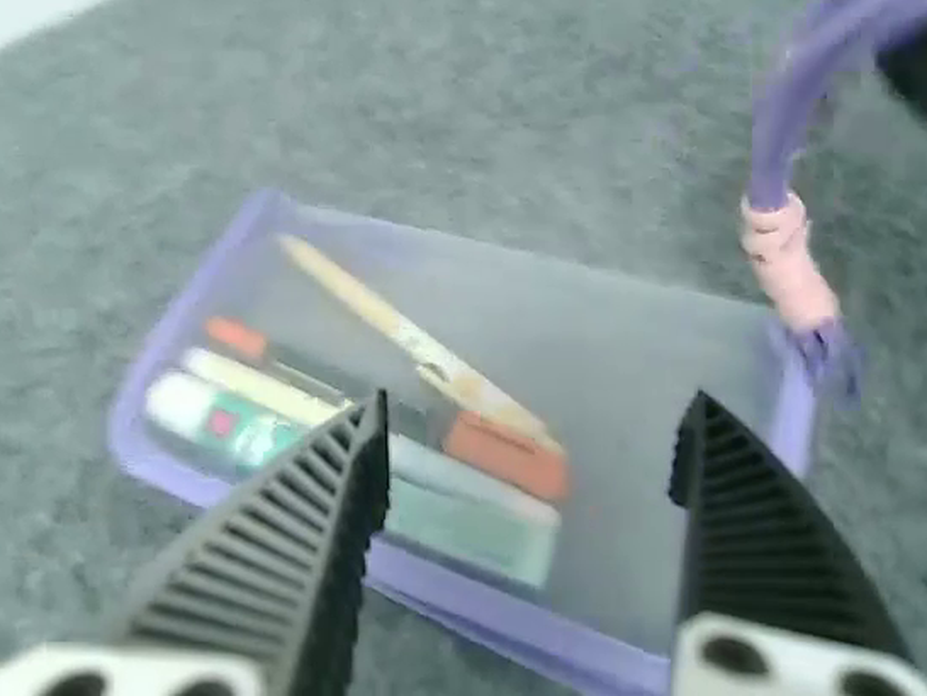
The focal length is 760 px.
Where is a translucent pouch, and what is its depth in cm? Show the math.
Location: (542, 381)
Edge pixels: (384, 591), (545, 258)
Size in pixels = √((545 − 384)² + (591 − 258)²) = 370 px
Real size ≈ 13.9 cm
Distance = focal length × real size ÷ size in pixels = 760 × 13.9 ÷ 370 = 28.6 cm
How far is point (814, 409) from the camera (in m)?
0.26
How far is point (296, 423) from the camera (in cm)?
25.5
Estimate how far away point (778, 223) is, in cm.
22.0
